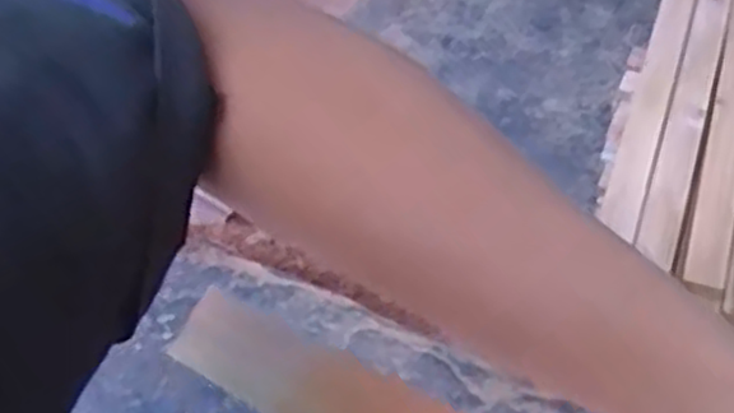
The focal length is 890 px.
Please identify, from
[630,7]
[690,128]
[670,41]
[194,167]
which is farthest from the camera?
[630,7]

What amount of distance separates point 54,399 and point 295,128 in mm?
114

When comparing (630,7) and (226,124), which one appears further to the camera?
(630,7)

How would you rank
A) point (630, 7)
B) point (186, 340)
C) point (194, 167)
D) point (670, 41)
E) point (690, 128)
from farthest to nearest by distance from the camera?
point (630, 7), point (670, 41), point (690, 128), point (186, 340), point (194, 167)

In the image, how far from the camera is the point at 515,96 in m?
1.297

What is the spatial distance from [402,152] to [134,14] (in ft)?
0.297

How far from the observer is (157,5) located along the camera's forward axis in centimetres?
27.0

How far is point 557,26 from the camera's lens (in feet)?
4.530

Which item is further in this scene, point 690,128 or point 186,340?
point 690,128

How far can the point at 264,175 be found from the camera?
11.48 inches

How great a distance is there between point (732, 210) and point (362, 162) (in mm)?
732

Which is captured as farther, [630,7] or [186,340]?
[630,7]

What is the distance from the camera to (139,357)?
1.060 m

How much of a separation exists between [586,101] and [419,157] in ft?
3.347

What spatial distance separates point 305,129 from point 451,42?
112.7cm

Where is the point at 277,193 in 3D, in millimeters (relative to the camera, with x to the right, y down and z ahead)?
(-28, -5, 293)

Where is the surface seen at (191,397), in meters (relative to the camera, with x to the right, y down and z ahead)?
(-0.194, 0.214, 1.034)

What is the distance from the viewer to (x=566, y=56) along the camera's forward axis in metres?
1.338

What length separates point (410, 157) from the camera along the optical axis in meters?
0.289

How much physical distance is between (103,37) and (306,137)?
67mm

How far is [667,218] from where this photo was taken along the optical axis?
0.907m

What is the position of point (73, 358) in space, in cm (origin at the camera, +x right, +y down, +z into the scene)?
(-9.1, 4.7, 29.2)

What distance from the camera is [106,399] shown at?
103.3cm
